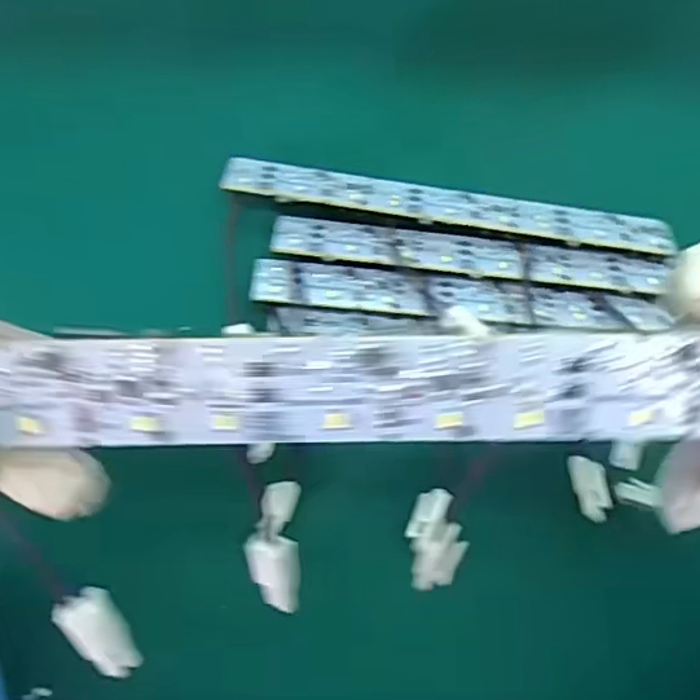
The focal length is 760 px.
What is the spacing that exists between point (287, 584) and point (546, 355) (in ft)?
0.342

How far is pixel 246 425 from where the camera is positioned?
15.9 centimetres

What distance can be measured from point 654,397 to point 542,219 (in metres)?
0.189

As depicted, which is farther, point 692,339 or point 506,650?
point 506,650

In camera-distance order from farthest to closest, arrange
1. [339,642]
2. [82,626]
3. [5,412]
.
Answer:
[339,642]
[82,626]
[5,412]

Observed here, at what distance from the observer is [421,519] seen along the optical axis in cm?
30.4

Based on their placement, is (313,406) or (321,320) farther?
(321,320)

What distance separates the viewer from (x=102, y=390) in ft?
0.509

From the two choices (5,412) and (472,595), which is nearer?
(5,412)

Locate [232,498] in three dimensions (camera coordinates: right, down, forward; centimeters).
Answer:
(-4.9, 6.2, 31.0)

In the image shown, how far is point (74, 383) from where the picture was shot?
154 millimetres

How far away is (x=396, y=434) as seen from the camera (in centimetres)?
16.3

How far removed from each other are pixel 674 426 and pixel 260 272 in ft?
0.670

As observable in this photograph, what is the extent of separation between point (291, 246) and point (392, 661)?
0.606 feet

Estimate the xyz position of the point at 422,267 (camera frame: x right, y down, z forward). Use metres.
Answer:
(0.031, -0.035, 0.324)

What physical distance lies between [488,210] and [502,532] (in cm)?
14.4

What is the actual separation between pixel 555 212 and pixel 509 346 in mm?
203

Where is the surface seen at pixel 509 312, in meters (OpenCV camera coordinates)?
(0.068, -0.016, 0.325)

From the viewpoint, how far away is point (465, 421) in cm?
16.1

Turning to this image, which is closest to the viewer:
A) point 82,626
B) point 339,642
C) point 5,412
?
point 5,412

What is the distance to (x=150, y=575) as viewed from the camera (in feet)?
0.989

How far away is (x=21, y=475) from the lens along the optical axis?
6.46 inches

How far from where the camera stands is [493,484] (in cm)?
34.3
